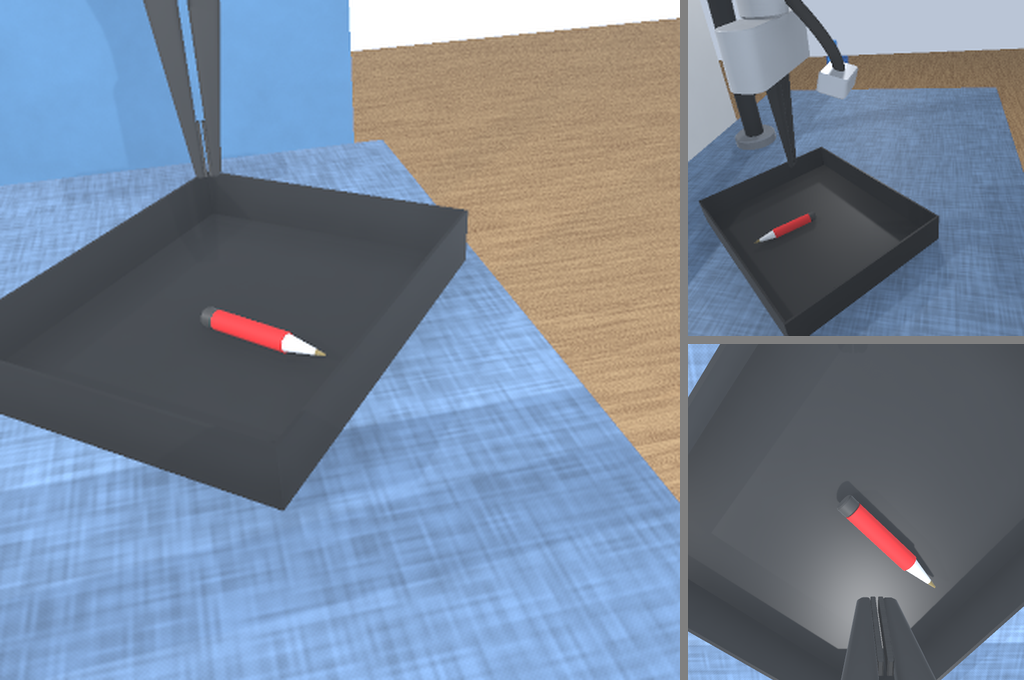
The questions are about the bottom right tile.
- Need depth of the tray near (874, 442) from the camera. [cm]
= 20.6
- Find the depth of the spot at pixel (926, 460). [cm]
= 21.0
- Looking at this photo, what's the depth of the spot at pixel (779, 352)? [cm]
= 18.7
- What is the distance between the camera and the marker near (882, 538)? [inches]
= 8.4
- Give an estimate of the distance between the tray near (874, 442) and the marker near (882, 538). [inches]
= 2.5
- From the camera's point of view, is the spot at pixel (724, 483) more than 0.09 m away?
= Yes
